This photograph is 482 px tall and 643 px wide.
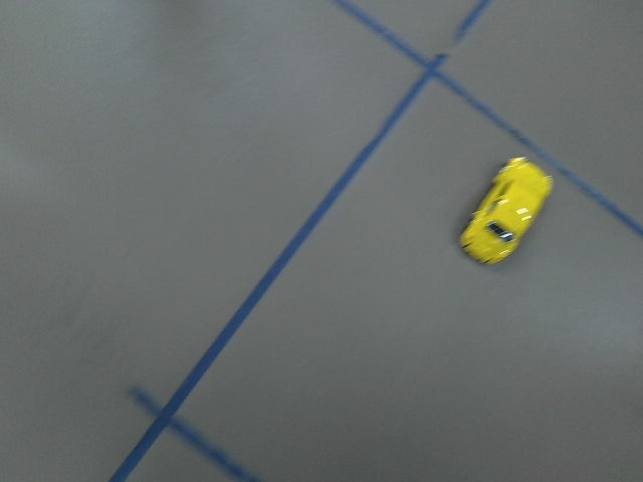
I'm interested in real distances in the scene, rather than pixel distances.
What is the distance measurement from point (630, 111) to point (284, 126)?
380 millimetres

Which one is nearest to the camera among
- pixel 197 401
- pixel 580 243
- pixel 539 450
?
pixel 197 401

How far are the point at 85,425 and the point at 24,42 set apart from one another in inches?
13.58

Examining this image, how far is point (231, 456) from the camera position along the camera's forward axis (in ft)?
1.24

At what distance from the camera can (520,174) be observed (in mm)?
446

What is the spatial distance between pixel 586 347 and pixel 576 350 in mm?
11

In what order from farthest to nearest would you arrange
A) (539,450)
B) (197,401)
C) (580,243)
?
(580,243) > (539,450) > (197,401)

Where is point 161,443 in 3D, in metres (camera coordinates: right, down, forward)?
(-0.128, 0.159, 0.372)

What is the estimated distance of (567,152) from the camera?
1.596 ft

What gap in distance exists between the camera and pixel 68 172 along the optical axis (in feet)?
1.33

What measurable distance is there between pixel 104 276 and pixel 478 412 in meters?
0.34

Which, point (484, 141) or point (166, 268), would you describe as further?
point (484, 141)

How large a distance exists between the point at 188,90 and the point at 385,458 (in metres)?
0.37

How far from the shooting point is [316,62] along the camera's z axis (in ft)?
1.53

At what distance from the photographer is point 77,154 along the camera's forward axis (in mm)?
411

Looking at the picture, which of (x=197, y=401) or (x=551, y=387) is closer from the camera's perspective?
(x=197, y=401)

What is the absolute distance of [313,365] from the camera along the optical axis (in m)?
0.40

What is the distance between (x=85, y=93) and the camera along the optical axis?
42.4 centimetres

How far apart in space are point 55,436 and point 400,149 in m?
0.39

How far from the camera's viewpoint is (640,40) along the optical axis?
20.99 inches

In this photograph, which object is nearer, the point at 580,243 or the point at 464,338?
the point at 464,338

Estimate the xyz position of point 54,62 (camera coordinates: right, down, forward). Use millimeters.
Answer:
(-245, -166, 427)

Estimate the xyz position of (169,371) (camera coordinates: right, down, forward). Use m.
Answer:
(-0.125, 0.105, 0.383)
